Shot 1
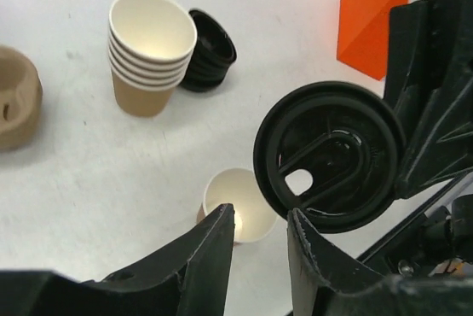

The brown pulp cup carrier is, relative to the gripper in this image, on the left.
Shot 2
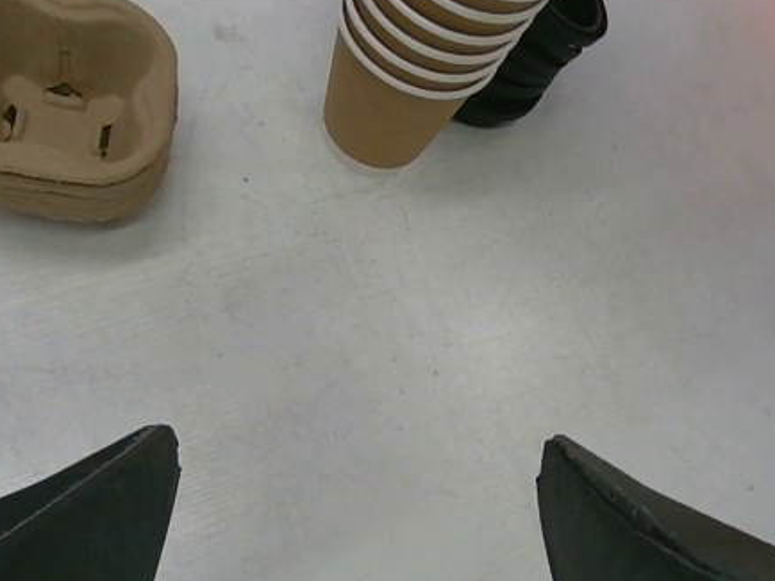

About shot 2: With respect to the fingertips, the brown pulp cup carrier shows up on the left side of the frame.
